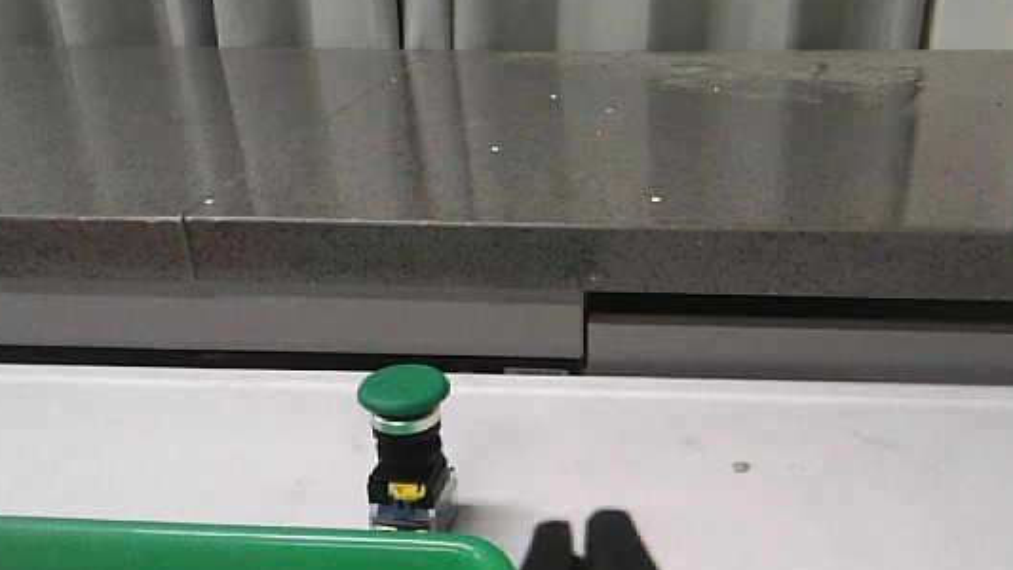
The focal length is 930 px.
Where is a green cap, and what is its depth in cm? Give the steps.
Location: (409, 390)
Edges: (358, 392), (447, 392)
Size in pixels = 447 - 358 = 89 px
Real size ≈ 3.7 cm
Depth = focal length × real size / size in pixels = 930 × 3.7 / 89 = 38.7 cm
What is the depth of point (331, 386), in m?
0.552
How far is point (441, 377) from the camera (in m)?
0.401
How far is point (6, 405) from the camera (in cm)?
53.5
